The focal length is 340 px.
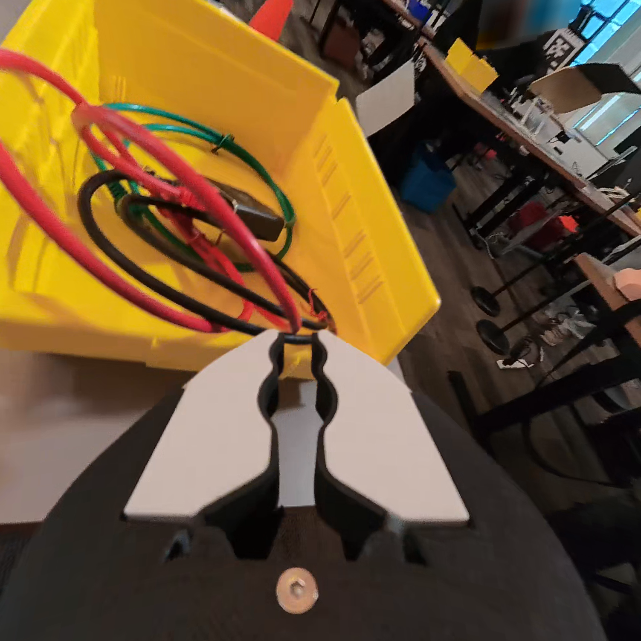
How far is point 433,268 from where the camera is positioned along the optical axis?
225.9 centimetres

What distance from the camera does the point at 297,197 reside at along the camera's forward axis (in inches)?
14.51

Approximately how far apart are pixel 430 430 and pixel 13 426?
0.593ft

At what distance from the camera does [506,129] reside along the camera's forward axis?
200.5 centimetres

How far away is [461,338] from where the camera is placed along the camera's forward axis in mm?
1930

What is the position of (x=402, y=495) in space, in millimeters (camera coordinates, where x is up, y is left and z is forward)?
(-35, -16, 67)

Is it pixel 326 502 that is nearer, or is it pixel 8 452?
pixel 326 502

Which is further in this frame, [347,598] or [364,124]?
[364,124]

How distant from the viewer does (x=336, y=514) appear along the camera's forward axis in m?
0.070

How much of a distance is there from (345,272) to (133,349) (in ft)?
0.544

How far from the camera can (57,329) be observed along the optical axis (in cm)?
13.7

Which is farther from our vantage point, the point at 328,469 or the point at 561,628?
the point at 328,469

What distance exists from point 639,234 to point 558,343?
1303mm

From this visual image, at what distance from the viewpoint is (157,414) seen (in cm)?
8.2

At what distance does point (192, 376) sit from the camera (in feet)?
0.683

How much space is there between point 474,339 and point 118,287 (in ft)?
6.910

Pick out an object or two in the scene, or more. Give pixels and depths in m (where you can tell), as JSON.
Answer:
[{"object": "switch", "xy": [257, 218], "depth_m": 0.256}, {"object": "black cord", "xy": [140, 274]}, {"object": "orange cone", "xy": [279, 1], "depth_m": 2.517}]

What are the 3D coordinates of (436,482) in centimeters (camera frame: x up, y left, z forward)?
(-3.4, -2.4, 7.0)
